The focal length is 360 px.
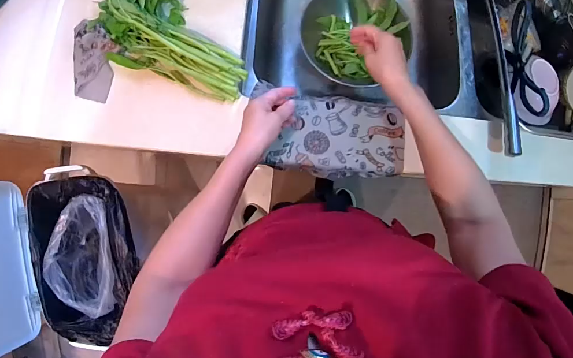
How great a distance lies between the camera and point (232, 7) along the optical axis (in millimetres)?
563

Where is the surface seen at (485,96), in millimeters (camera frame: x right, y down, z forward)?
(483, -184, 740)

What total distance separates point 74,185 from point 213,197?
0.408 metres

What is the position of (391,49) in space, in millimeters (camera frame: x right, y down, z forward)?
(146, -173, 446)

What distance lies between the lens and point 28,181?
96.7 cm

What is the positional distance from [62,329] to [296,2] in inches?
37.27

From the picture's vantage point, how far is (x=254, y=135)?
46.2 centimetres

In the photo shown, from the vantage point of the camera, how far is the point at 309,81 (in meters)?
0.786

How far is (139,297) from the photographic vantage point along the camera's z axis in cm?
33.9

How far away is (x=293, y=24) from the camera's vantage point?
757 mm

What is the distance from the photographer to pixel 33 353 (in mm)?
1201

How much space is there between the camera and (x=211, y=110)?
0.557 metres

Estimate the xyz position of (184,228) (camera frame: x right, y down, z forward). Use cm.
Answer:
(-11.8, 5.9, 39.8)

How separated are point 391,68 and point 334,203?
0.195m

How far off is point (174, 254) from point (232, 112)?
0.858ft

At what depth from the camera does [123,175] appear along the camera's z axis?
4.658ft

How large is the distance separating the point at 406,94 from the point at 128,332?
428mm

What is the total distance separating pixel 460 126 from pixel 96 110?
2.123 ft
